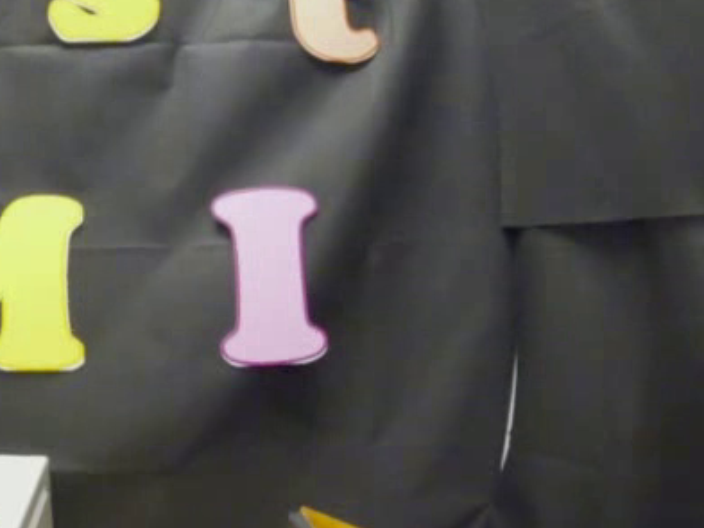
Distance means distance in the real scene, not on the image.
| the spot at [11, 117] / the spot at [353, 264] distance | 620 millimetres. |
| the spot at [129, 337] depth estimate | 809 millimetres. |
| the spot at [301, 346]–the spot at [325, 167] distance | 331 millimetres. |
| measured distance the spot at [538, 183] to the spot at [129, 337] | 762 millimetres. |
| greater camera distance (the spot at [488, 79], the spot at [11, 117]) | The spot at [488, 79]. |
| range to the spot at [325, 167] | 942 millimetres. |
| distance camera to the spot at [301, 346] | 908 millimetres. |
| camera range to the spot at [538, 183] | 996 millimetres. |
